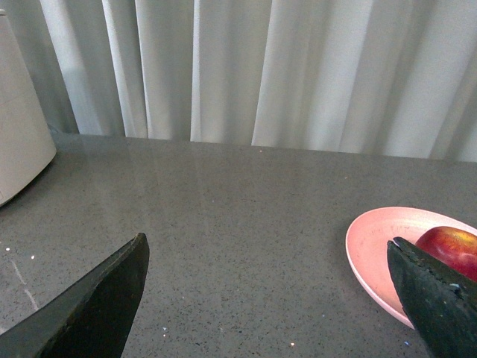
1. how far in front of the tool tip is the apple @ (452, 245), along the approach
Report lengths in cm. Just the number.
18.2
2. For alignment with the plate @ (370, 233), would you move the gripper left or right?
right
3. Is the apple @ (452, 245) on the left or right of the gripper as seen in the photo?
right
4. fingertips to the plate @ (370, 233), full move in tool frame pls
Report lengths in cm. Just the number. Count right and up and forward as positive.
(19.4, -22.3, 27.7)
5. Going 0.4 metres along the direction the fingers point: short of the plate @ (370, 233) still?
No
